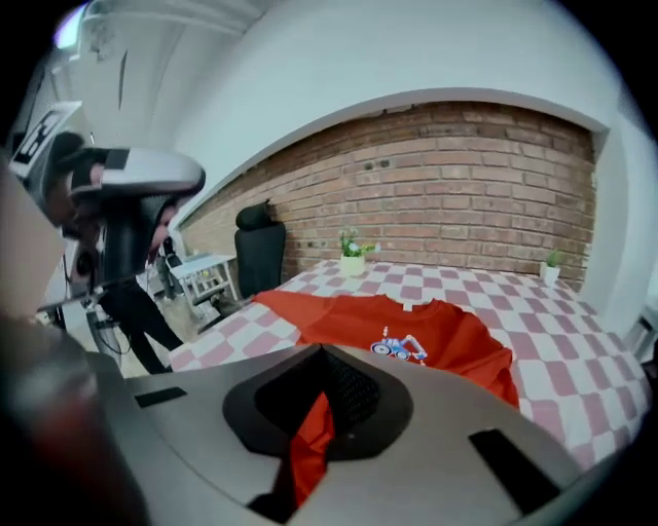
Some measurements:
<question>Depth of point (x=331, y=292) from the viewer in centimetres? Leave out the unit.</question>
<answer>52</answer>
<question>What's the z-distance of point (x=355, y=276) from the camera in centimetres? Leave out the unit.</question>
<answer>61</answer>
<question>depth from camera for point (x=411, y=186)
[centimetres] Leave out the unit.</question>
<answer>55</answer>
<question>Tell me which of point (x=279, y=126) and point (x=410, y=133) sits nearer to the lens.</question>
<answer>point (x=410, y=133)</answer>
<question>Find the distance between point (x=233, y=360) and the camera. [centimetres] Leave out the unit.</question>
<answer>28</answer>
